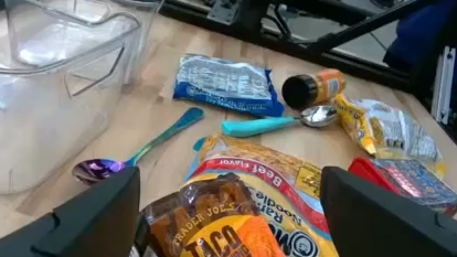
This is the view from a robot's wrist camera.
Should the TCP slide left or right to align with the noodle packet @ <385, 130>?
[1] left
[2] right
2

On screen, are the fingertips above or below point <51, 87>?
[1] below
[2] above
1

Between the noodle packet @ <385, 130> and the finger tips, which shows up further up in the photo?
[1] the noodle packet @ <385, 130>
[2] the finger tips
1

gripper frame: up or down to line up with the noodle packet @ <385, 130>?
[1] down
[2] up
1

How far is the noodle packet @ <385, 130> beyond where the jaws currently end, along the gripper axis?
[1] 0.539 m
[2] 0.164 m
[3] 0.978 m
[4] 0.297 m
4

